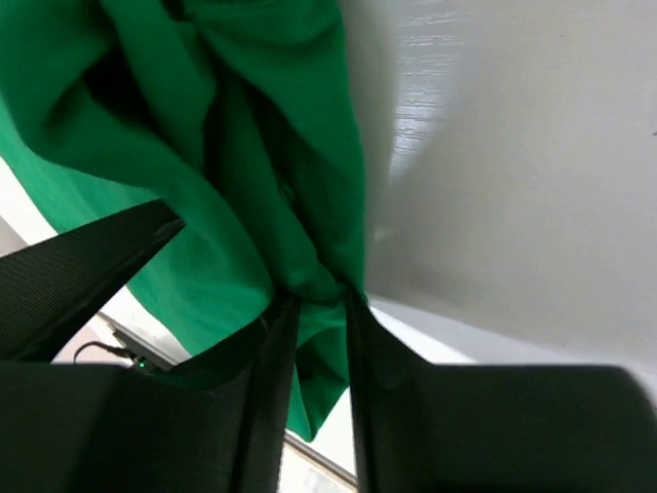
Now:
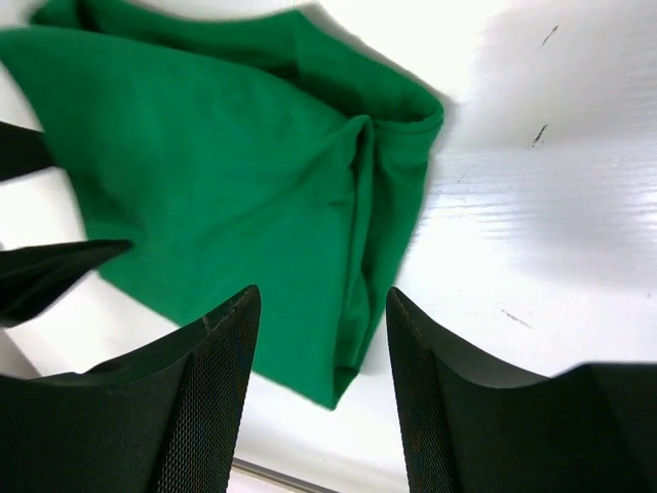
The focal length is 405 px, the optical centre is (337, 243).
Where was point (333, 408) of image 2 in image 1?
[312, 440]
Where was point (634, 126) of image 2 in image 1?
out of view
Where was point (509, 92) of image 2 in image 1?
out of view
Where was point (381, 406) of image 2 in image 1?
hidden
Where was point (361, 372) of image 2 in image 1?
hidden
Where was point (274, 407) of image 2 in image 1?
hidden
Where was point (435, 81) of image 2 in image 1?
out of view
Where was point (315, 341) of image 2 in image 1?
hidden
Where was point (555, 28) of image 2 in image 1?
out of view
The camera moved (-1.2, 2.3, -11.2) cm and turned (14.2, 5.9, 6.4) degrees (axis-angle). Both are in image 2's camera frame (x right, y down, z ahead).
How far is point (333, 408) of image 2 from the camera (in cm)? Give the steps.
Match in image 1: (312, 440)
Lens distortion: small
Corrected for the turn = (312, 440) rotated by (-14.2, -5.9, -6.4) degrees = (294, 592)
Shift in y = 592 - 408 = 184 px
Pixels from centre = 592 - 243 = 349 px
Depth = (focal length · move down - pixels from centre · move ahead) / shift = (405 · 2.3 - 349 · (-11.2)) / 184 = (931.5 - (-3908.8)) / 184 = 4840.3 / 184 = 26.3 cm
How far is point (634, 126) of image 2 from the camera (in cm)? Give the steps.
Match in image 1: out of view, so can't triangulate
Depth by eye ≈ 14.8 cm
